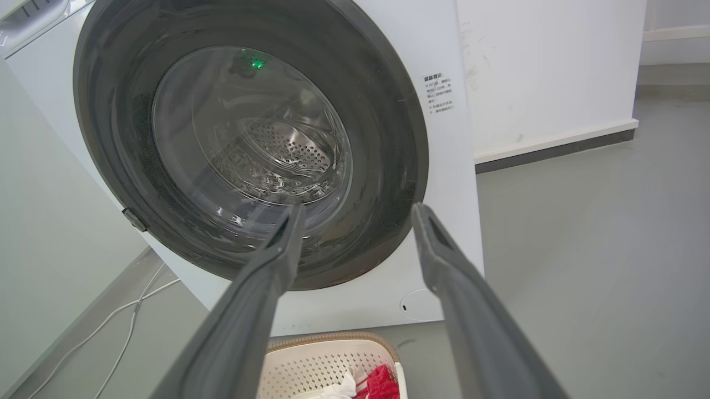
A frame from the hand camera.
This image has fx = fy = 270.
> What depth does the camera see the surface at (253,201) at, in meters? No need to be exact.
about 0.49 m
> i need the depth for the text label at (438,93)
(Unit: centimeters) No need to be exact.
about 33 cm
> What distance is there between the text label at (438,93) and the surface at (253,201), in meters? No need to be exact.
about 0.35 m
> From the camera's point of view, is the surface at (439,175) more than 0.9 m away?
no
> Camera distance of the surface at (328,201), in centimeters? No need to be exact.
about 46 cm
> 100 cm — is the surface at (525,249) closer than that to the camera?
yes
